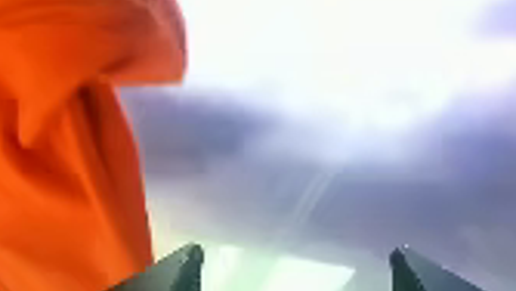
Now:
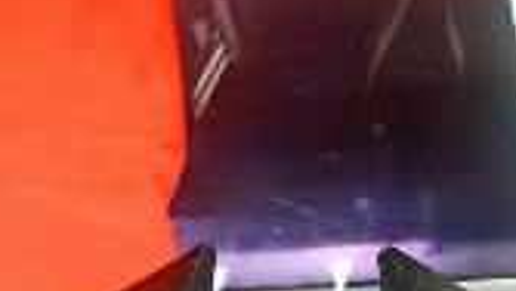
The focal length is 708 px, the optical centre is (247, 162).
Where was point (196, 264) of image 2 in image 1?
on the gripper
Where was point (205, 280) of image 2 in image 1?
on the gripper
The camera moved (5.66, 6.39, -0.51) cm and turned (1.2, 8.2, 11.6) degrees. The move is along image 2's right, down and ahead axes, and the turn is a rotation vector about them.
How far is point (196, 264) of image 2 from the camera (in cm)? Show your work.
In image 1: it moves with the camera, so can't triangulate
Estimated depth ≈ 15.2 cm
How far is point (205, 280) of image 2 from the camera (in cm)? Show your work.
In image 1: it moves with the camera, so can't triangulate
Estimated depth ≈ 15.2 cm
